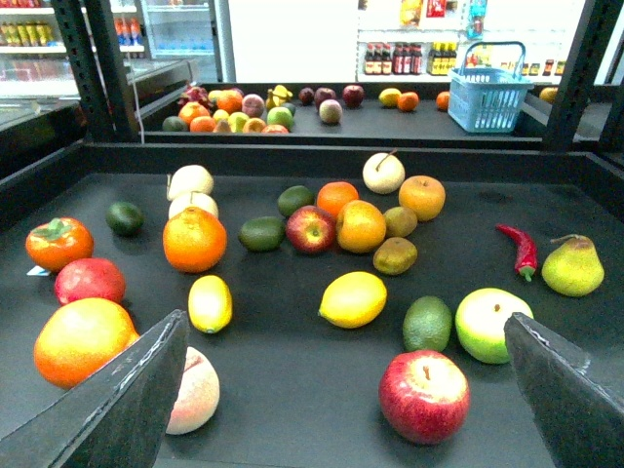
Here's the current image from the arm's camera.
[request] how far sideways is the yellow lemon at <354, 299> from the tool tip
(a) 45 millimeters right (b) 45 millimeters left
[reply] a
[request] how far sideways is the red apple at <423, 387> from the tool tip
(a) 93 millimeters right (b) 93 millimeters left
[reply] a
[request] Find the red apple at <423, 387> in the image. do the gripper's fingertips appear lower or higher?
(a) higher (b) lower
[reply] a
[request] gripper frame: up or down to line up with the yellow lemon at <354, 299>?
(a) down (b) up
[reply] a
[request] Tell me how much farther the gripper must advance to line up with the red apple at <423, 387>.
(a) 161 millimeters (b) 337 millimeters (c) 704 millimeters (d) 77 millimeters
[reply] a
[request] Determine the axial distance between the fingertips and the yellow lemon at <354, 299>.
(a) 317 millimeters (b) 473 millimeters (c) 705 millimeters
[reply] a
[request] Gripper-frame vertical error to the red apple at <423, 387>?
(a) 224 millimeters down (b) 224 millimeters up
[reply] a
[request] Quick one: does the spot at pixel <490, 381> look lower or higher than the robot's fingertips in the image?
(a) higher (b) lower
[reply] b
